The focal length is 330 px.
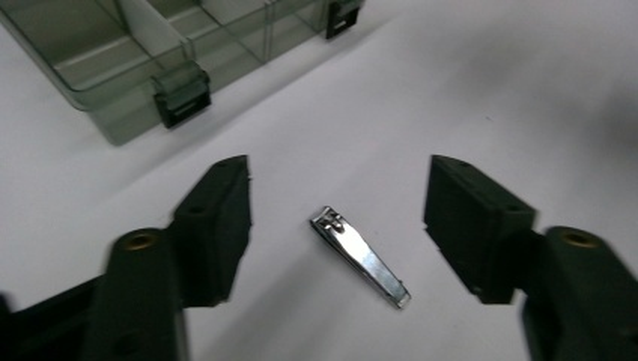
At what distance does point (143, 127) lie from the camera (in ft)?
0.525

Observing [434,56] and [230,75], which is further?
[434,56]

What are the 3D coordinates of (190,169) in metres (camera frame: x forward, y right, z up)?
(0.160, -0.063, 0.006)

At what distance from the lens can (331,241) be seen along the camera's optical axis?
0.150m

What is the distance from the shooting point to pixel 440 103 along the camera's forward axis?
21.2cm

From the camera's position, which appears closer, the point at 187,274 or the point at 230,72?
the point at 187,274

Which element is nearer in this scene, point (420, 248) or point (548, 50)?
point (420, 248)

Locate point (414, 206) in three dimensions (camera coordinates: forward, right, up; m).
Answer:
(0.174, 0.051, -0.014)

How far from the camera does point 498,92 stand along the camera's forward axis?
228 millimetres

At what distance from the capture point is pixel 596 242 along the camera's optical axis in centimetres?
6.7

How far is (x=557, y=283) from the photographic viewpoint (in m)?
0.062

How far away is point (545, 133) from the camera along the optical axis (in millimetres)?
218

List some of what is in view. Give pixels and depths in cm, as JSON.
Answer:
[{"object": "clipper", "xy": [361, 256], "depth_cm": 15.0}]

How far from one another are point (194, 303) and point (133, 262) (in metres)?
0.018

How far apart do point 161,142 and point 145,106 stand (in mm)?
22

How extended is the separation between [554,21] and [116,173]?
35.6 centimetres

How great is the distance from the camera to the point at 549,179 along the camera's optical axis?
200mm

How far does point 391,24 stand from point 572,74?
14.9 centimetres
